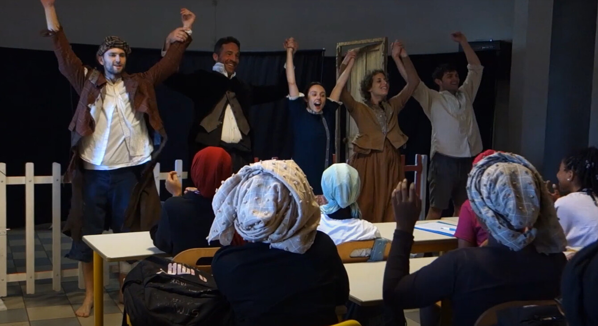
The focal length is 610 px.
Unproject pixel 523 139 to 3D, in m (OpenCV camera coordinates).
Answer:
(2.01, -0.21, 5.42)

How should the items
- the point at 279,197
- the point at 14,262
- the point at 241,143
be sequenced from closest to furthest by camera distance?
the point at 279,197, the point at 241,143, the point at 14,262

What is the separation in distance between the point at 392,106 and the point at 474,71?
804mm

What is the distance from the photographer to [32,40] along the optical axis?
6.17 meters

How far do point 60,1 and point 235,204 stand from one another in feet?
17.4

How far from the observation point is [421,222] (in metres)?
3.24

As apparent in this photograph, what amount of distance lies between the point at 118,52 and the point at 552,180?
3.87 meters

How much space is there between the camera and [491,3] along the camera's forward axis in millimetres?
6566

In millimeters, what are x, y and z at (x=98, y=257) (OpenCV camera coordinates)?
(-867, 411, 2631)

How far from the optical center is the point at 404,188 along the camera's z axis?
1768 mm

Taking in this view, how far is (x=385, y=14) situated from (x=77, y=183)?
4.46 m

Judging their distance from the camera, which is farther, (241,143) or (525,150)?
(525,150)

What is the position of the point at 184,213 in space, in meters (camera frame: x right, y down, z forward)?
(-0.47, 0.21, 2.47)

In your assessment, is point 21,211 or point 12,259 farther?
point 21,211

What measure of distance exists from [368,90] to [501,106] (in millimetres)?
2318

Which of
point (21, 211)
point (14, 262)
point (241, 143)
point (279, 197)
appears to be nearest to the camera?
point (279, 197)

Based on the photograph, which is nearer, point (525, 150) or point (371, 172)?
point (371, 172)

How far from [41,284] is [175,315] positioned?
2.88m

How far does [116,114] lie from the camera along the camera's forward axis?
141 inches

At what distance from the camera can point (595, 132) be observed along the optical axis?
491 centimetres

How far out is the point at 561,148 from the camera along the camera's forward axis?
552 centimetres

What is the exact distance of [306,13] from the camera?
22.8ft

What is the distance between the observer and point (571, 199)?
2699mm
